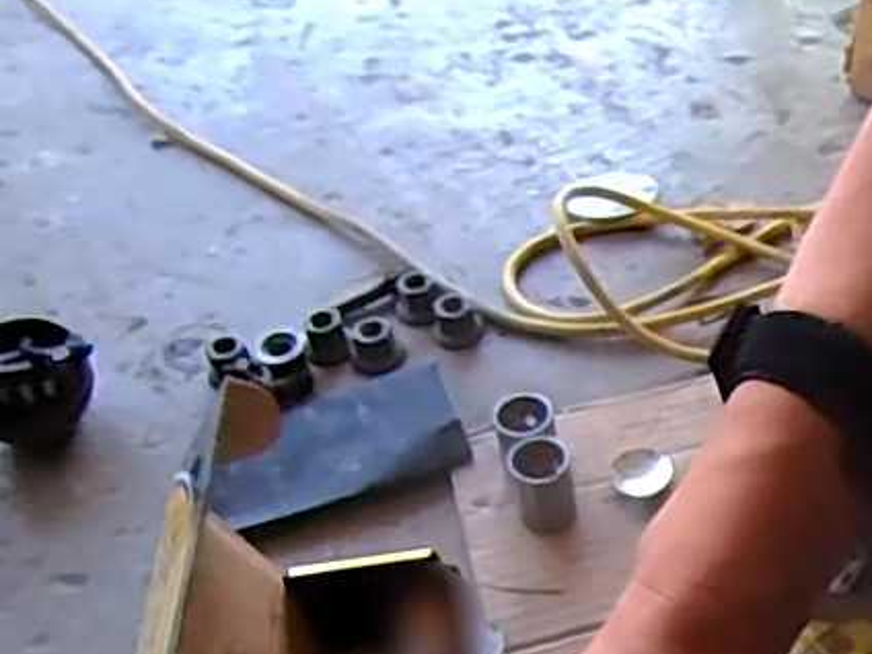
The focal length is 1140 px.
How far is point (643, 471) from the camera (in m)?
0.566
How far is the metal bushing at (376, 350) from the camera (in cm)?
64.0
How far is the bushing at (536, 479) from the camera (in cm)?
55.1
